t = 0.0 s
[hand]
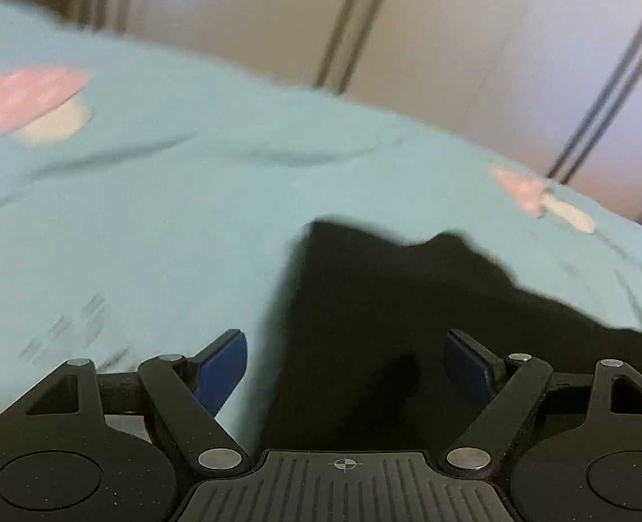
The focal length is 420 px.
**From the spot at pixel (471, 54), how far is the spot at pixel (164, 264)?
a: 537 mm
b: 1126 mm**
b

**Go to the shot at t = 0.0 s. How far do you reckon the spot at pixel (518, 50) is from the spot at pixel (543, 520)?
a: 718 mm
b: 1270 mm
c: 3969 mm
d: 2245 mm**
b

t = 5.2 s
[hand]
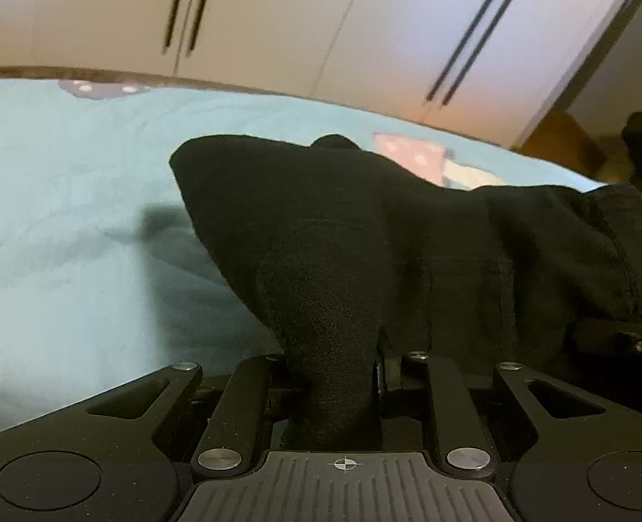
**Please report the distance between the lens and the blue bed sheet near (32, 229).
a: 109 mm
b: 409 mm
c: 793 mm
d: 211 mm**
d

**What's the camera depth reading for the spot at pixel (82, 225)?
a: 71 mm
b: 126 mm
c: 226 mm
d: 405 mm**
c

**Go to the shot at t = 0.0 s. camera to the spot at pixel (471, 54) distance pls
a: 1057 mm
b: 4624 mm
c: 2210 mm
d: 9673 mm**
a

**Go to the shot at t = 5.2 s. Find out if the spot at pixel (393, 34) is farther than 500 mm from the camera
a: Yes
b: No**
a

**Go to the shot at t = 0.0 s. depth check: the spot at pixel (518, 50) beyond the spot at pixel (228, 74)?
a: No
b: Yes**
b

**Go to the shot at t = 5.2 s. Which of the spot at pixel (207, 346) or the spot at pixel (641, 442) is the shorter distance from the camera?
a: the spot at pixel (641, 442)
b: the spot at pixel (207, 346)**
a

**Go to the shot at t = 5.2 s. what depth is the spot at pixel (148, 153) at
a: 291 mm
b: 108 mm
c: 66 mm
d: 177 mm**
a

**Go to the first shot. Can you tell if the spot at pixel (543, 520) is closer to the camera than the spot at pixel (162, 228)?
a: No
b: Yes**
b

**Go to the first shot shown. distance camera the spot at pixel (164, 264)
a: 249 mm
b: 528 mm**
a

